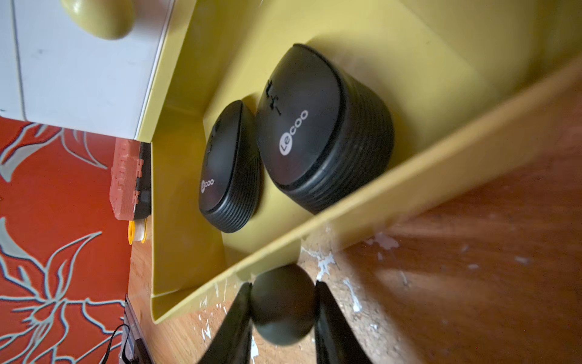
### Judging from the image, how far is the point at <57, 194> from the point at <362, 142> (meters)?
0.710 metres.

### Looking at this photo, what's the depth of the point at <105, 224> (meters)?
0.547 metres.

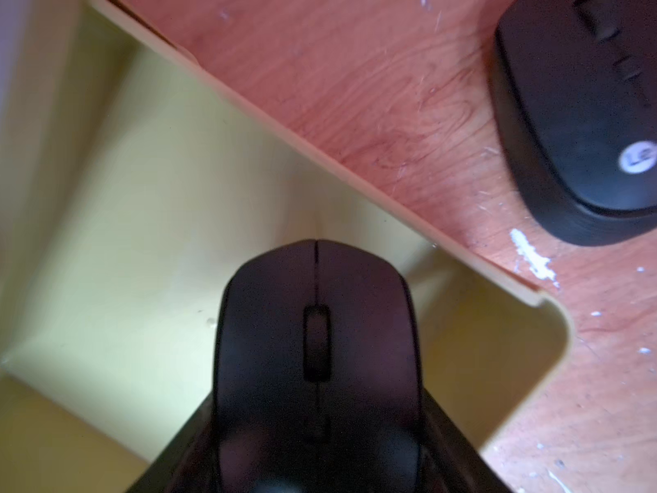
### Judging from the image, how far is the point at <428, 444> from the point at <630, 62> (meters)?
0.126 metres.

### Looking at this photo, what's the depth of the point at <571, 441> (meters)?
0.145 metres.

